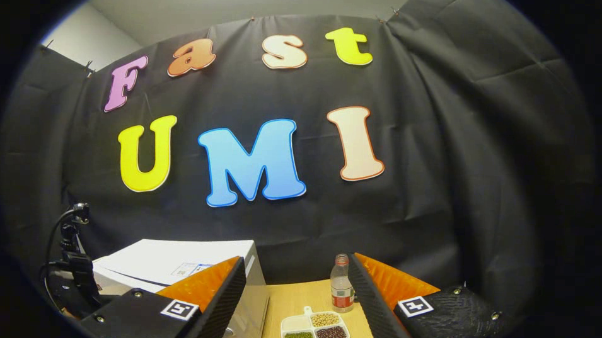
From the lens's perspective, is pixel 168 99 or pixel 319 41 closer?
pixel 168 99

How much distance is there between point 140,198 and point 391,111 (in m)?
1.03

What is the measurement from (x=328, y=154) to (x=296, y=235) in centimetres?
33.1

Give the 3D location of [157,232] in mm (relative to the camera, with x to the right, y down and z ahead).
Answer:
(-534, 268, 580)

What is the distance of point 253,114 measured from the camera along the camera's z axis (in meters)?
0.66

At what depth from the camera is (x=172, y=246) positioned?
1.458 feet

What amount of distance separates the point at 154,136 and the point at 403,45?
1.16 m

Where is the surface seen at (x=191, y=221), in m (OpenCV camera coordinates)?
(-0.383, 0.209, 0.609)

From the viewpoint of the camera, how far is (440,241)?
2.024 feet

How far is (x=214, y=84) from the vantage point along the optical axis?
64.5 cm

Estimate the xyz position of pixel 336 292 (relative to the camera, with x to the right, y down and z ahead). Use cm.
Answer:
(8.7, 33.4, 39.0)

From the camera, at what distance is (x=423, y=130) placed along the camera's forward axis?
657mm

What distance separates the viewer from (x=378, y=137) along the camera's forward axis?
688 millimetres

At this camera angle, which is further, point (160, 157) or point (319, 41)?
point (319, 41)

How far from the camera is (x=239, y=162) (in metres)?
0.65

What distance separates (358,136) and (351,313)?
627 mm

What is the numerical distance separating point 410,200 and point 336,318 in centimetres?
51.2

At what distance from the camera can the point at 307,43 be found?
70.3 centimetres

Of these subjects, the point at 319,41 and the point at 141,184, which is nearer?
the point at 141,184

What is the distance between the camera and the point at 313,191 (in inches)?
26.28

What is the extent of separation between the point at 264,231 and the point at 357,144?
46.6 centimetres
